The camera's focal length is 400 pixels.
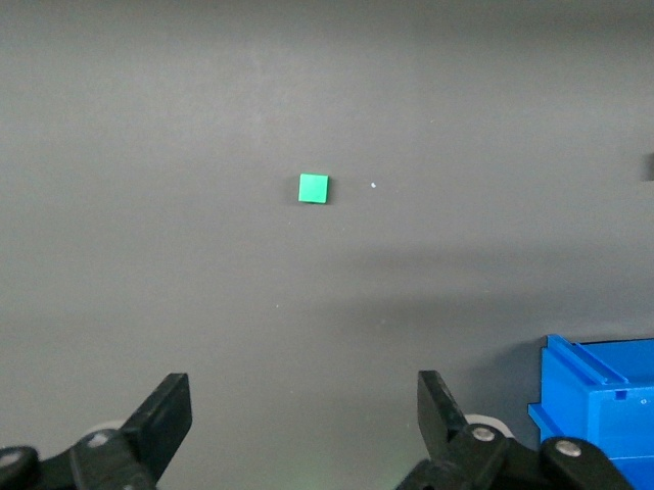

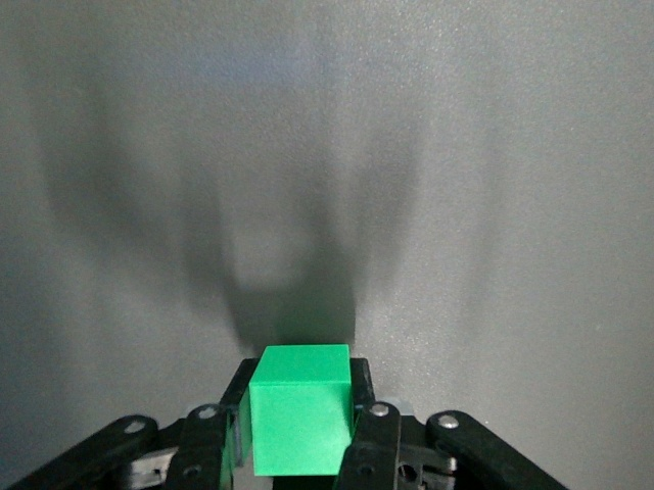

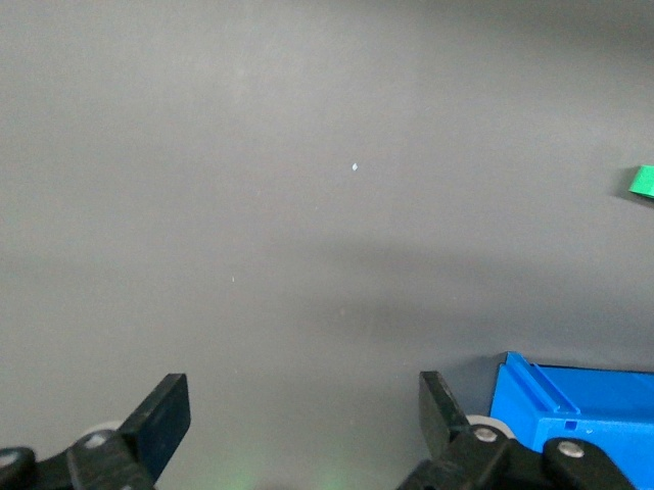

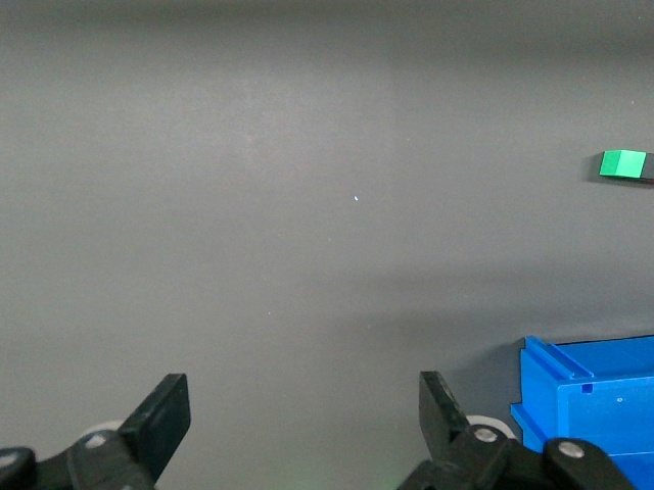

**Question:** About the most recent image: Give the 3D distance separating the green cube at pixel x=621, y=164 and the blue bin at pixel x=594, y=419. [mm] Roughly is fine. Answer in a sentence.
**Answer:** I'd say 410 millimeters.

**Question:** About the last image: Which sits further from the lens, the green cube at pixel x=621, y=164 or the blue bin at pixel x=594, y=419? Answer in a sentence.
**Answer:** The blue bin is more distant.

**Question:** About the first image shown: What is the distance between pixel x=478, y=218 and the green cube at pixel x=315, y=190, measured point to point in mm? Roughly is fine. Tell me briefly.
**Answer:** Straight line: 236 millimeters.

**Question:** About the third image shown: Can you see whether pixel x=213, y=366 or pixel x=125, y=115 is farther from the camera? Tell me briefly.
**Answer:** Looks like pixel x=213, y=366.

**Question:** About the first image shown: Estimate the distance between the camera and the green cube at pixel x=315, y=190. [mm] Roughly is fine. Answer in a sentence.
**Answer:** I'd say 521 millimeters.

